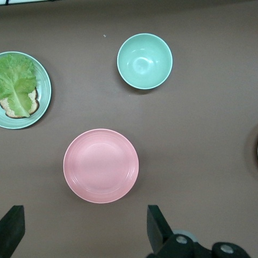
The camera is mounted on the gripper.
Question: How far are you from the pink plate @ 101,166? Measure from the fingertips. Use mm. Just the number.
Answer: 403

